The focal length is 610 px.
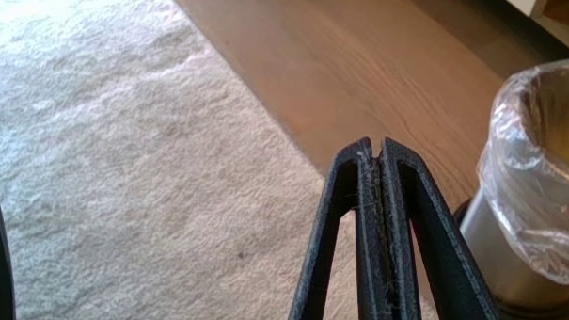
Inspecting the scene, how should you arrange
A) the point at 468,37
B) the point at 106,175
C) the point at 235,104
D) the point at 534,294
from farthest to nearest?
the point at 468,37, the point at 235,104, the point at 106,175, the point at 534,294

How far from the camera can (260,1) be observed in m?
1.298

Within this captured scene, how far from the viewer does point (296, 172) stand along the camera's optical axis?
3.309 feet

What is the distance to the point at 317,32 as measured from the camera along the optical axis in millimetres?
1240

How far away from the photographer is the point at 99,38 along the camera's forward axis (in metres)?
1.211

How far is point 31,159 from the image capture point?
1.024m

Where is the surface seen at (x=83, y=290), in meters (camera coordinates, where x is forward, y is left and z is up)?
(0.875, 0.283, -0.185)

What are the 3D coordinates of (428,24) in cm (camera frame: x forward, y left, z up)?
(125.8, -29.5, 27.4)

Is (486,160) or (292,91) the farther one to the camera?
(292,91)

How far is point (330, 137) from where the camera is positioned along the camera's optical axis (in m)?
1.060

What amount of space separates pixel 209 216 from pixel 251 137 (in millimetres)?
170

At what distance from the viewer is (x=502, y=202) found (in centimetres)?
68.0

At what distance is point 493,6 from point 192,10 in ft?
2.067

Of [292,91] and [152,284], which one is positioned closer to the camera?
[152,284]

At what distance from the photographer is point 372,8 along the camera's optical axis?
1286mm

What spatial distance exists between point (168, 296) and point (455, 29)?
78.7 cm

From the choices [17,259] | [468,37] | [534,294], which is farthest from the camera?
[468,37]

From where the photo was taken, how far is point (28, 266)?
35.29 inches

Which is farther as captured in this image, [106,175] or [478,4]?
[478,4]

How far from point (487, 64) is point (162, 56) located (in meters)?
0.624

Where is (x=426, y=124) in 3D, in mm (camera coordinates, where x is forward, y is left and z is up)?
(1085, -252, 61)

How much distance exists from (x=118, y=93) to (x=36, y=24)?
0.853ft

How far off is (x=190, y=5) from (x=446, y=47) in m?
0.524
